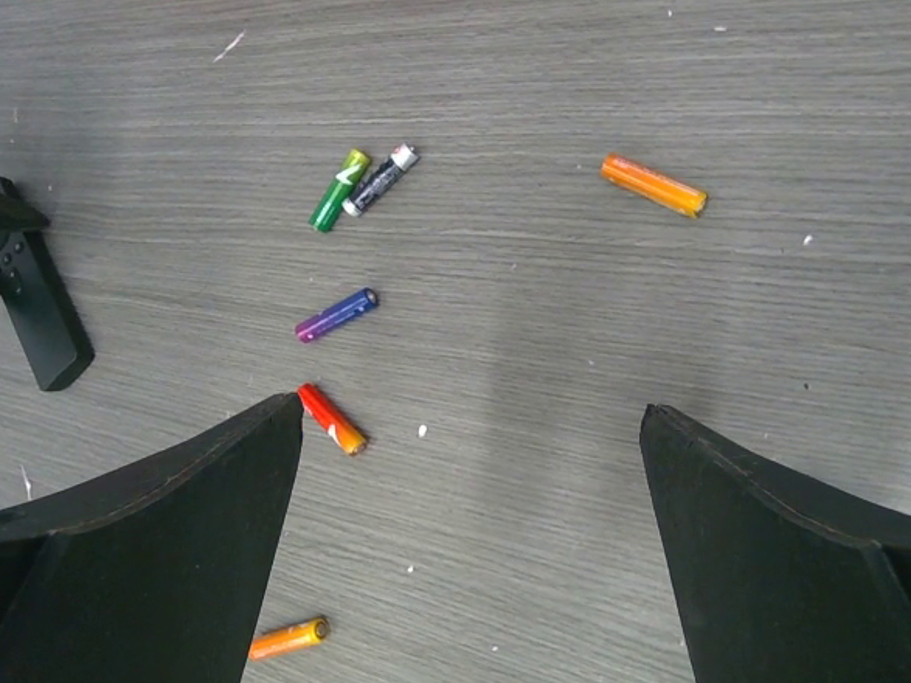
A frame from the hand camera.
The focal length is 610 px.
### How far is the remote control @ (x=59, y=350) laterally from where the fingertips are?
left 24.4 cm

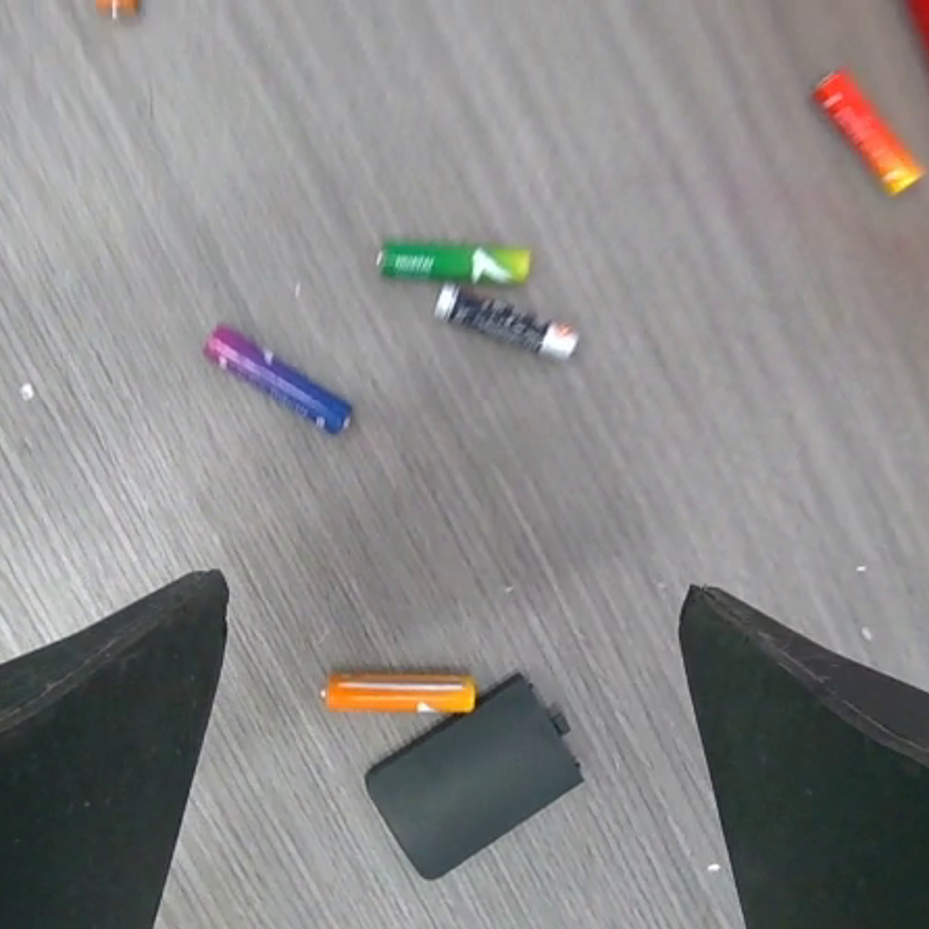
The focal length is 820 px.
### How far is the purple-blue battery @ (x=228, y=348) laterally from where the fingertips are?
left 6.1 cm

